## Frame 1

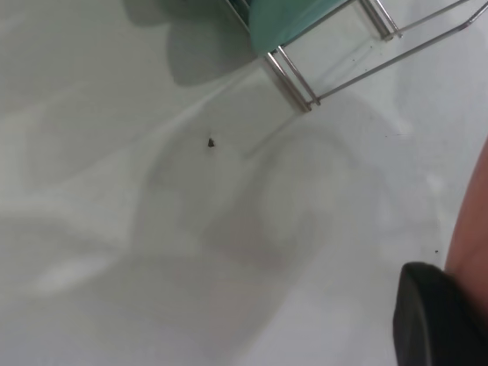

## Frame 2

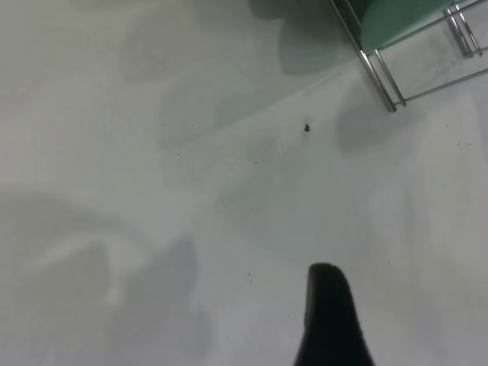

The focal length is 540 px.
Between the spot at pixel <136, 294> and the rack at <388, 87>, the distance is 7.8 inches.
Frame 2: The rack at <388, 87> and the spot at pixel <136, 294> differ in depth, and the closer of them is the spot at pixel <136, 294>.
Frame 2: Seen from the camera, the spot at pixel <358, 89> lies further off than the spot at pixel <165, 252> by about 2.3 inches.
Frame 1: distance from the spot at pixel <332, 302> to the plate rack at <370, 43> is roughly 6.3 inches
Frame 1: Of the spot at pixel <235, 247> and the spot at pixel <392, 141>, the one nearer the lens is the spot at pixel <235, 247>.
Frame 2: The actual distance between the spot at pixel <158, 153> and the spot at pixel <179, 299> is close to 3.0 inches.
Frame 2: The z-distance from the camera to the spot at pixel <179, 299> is 10.7 inches.
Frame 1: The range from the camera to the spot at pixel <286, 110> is 11.9 inches.
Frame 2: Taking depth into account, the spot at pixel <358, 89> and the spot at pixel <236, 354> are 6.7 inches apart.
